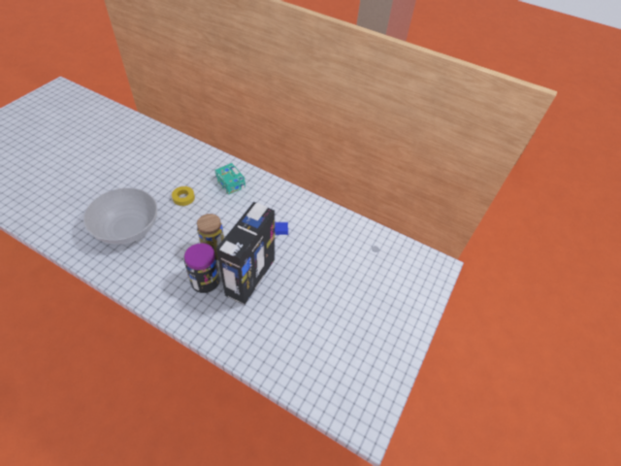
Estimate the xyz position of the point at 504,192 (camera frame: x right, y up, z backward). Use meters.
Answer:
(1.157, 0.241, -2.499)

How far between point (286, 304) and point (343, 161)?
0.68 metres

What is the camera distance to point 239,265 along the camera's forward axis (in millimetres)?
879

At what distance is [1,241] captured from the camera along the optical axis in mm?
2041

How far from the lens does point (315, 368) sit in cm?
92.7

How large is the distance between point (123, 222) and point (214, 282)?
0.34m

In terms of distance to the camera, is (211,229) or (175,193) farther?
(175,193)

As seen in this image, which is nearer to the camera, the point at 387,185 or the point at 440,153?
the point at 440,153

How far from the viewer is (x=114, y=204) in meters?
1.15

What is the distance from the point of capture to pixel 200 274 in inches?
37.49

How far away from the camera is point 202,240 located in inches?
40.03

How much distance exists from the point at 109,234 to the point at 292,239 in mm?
486

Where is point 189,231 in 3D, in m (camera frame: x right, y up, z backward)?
(-0.329, 0.004, -1.140)

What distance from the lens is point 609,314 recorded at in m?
2.02

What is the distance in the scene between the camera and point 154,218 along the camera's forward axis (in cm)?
107.9

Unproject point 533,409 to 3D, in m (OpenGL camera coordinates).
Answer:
(0.911, -0.721, -1.711)

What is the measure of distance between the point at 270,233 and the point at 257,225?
69 mm

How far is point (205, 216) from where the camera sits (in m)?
1.01

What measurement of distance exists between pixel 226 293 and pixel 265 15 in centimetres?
85.1

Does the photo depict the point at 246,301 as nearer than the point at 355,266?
Yes

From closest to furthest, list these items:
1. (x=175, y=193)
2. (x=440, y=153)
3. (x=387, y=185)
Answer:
(x=175, y=193), (x=440, y=153), (x=387, y=185)

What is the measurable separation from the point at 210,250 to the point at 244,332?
0.20m

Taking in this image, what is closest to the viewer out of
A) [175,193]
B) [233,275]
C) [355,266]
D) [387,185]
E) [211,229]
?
[233,275]
